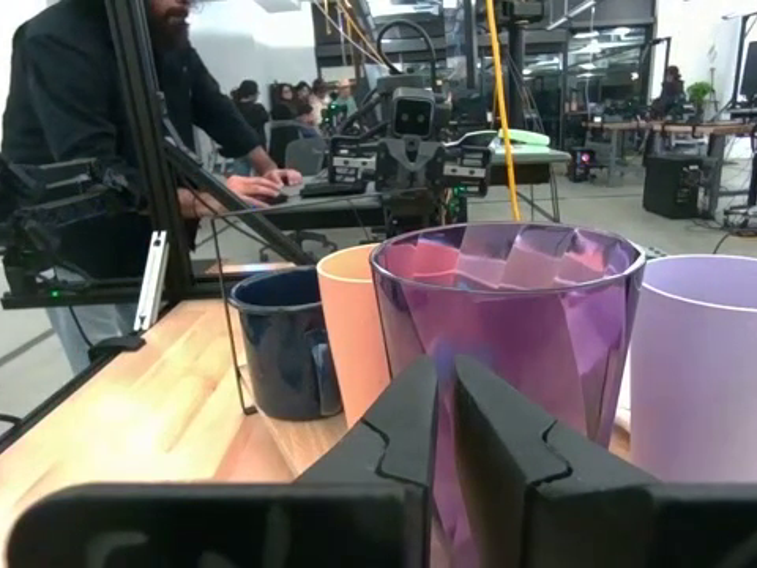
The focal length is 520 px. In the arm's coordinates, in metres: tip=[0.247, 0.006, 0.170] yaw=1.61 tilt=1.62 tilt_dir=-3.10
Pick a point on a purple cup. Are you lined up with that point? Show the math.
Purple cup: pixel (507, 341)
Going straight down, the gripper lands: below the picture
Error right in the picture ≈ 0.017 m
Error up in the picture ≈ 0.023 m
Picture right, in the arm's axes = (cos(yaw), sin(yaw)) = (cos(1.61), sin(1.61)) = (-0.039, 0.999)
Picture up, in the arm's axes = (-sin(yaw), cos(yaw)) = (-0.999, -0.039)
Move = error right * picture right + error up * picture up = 0.017 * (-0.039, 0.999) + 0.023 * (-0.999, -0.039) = (-0.024, 0.016) m
Target = tip + move = (0.247, 0.006) + (-0.024, 0.016) = (0.223, 0.022) m
Length of the move = sqrt((-0.024)^2 + 0.016^2) = 0.029 m
Lined up (within 0.02 m)? 0.029 >= 0.02, so no
